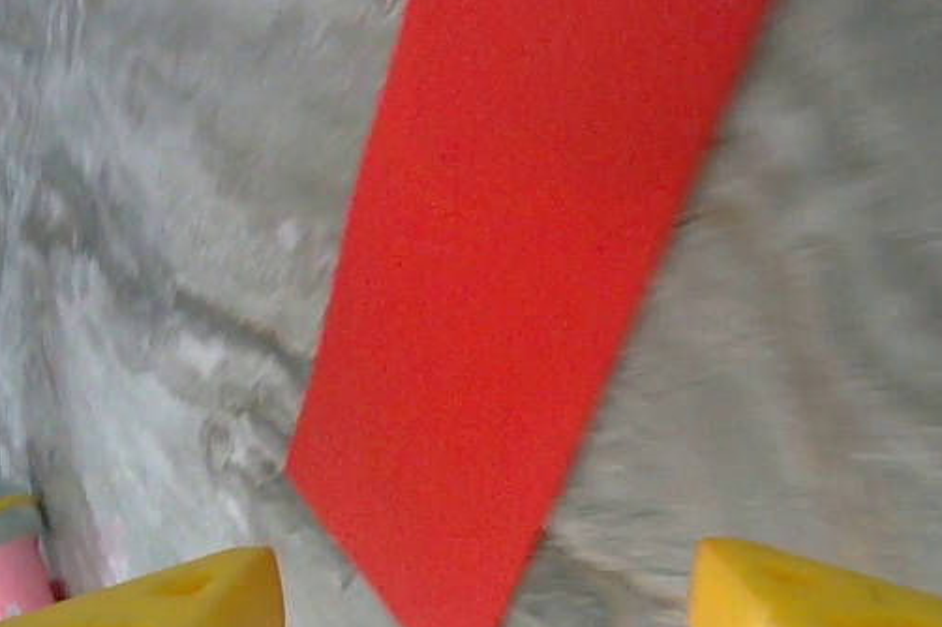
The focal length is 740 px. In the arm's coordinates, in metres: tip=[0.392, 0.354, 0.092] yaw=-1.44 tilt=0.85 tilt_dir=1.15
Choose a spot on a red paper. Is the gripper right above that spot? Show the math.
Red paper: at (586, 10)
Going straight down, the gripper lands at: (735, 468)
Error right in the picture ≈ -0.031 m
Error up in the picture ≈ 0.095 m
Picture right, in the arm's axes = (cos(yaw), sin(yaw)) = (cos(-1.44), sin(-1.44)) = (0.130, -0.991)
Picture up, in the arm's axes = (-sin(yaw), cos(yaw)) = (0.991, 0.130)
Move = error right × picture right + error up × picture up = -0.031 × (0.130, -0.991) + 0.095 × (0.991, 0.130) = (0.090, 0.043) m
Goal = tip + move = (0.392, 0.354) + (0.090, 0.043) = (0.482, 0.397) m
Distance to move = √(0.090² + 0.043²) = 0.100 m
Lined up (within 0.02 m)? 0.100 ≥ 0.02, so no
